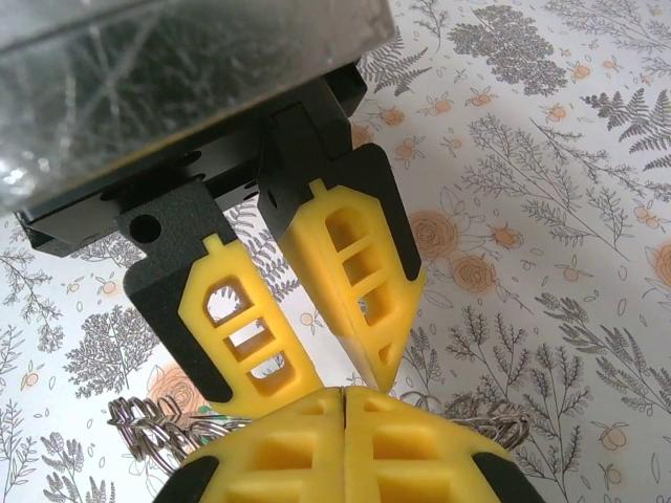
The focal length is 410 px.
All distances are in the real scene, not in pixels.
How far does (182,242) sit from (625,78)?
41.5 centimetres

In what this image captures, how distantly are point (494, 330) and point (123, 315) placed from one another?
0.809ft

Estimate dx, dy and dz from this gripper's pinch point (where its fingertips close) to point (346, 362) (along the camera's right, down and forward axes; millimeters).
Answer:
(4, 33, 162)

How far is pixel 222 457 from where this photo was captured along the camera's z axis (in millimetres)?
63

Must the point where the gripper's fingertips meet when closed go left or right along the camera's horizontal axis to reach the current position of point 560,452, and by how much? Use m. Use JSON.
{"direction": "right", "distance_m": 0.122}

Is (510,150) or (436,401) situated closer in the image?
(436,401)

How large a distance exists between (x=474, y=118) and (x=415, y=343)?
199 millimetres

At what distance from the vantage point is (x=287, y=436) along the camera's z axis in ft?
0.231

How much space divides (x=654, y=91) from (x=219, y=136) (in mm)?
404

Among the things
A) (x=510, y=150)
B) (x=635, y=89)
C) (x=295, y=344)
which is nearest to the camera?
(x=295, y=344)

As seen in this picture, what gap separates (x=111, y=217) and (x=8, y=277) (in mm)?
276

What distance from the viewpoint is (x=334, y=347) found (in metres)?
0.260

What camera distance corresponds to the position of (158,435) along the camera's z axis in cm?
23.7

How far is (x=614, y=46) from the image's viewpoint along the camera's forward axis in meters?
0.373

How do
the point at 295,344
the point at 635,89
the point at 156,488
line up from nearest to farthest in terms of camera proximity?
the point at 295,344
the point at 156,488
the point at 635,89

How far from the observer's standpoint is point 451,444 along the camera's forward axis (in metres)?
0.065

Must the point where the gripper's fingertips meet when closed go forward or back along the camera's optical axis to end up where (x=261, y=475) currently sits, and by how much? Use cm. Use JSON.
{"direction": "back", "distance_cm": 3.4}

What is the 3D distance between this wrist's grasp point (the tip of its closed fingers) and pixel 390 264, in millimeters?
40

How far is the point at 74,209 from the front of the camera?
0.084 meters

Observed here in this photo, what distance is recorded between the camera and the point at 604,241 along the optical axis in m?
0.282

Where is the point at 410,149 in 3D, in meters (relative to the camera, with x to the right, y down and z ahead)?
(0.058, -0.082, 0.331)

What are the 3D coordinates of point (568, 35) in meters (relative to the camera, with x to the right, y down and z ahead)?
(0.218, -0.205, 0.384)

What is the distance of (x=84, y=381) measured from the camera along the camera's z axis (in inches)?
10.17

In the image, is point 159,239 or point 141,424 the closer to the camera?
point 159,239

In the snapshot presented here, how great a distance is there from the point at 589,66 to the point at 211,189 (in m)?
0.384

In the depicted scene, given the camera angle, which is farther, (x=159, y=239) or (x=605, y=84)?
(x=605, y=84)

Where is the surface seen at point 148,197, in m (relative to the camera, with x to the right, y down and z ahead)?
(-0.044, -0.012, 0.094)
